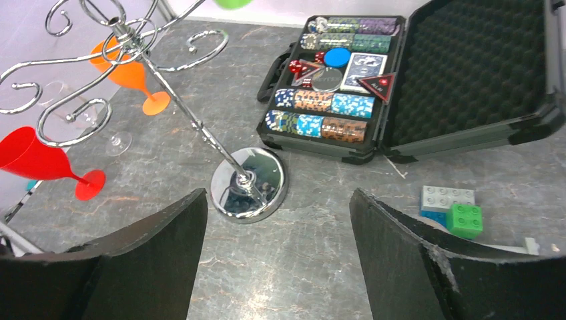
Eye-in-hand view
**Are the camera and the point at (376, 30) separated by more than 10 inches?**
Yes

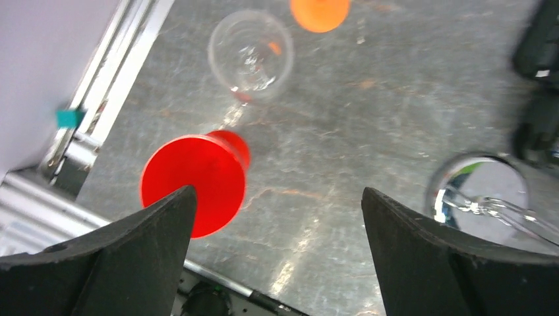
**Are the camera and the point at (360, 147) separated by more than 10 inches?**
Yes

